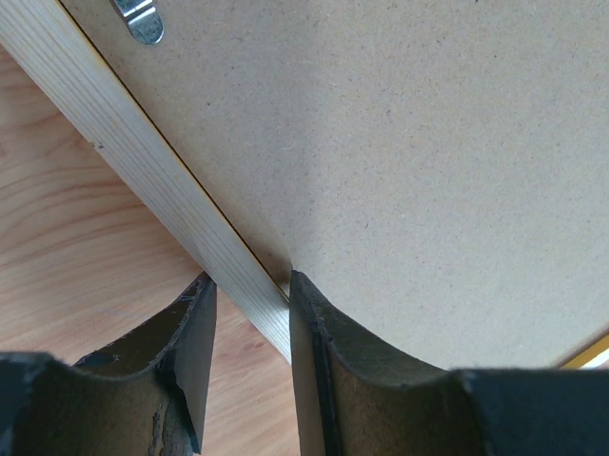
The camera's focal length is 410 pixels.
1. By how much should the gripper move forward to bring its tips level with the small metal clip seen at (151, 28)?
0.028 m
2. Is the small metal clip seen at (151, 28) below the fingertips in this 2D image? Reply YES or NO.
NO
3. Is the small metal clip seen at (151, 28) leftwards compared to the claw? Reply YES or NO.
YES
